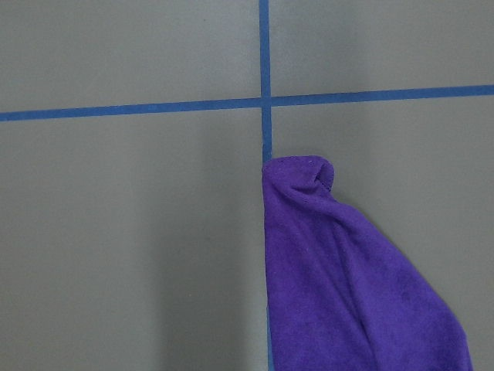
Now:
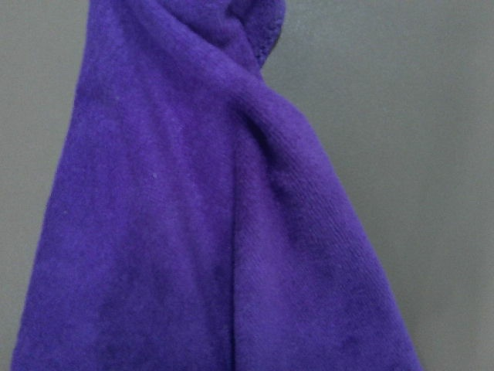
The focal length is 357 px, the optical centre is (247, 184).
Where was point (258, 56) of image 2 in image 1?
[328, 188]
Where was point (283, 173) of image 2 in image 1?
[355, 235]
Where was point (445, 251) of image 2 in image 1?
[435, 246]
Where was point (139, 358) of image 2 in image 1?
[319, 324]
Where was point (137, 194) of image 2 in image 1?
[298, 259]
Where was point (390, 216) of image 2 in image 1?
[405, 237]
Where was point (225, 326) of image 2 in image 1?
[350, 302]
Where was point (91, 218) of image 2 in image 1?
[282, 273]
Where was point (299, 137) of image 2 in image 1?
[356, 219]
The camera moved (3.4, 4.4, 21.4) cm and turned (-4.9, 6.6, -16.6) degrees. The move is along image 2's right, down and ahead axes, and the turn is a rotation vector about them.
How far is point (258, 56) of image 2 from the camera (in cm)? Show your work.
In image 1: (328, 188)
Lens distortion: small
Corrected for the turn = (328, 188) rotated by (4.9, -6.6, 16.6) degrees = (286, 175)
Disparity in y = 175 − 56 = 119 px
Pixels from centre = 175 − 184 = -9 px
Depth = (focal length × move down − pixels from centre × move ahead) ÷ disparity = (357 × 4.4 − (-9) × 21.4) ÷ 119 = (1570.8 − (-192.6)) ÷ 119 = 1763.4 ÷ 119 = 14.8 cm
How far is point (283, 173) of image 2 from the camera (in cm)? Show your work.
In image 1: (355, 235)
Lens distortion: small
Corrected for the turn = (355, 235) rotated by (4.9, -6.6, 16.6) degrees = (297, 225)
Disparity in y = 225 − 173 = 52 px
Pixels from centre = 225 − 184 = 41 px
Depth = (focal length × move down − pixels from centre × move ahead) ÷ disparity = (357 × 4.4 − 41 × 21.4) ÷ 52 = (1570.8 − 877.4) ÷ 52 = 693.4 ÷ 52 = 13.3 cm
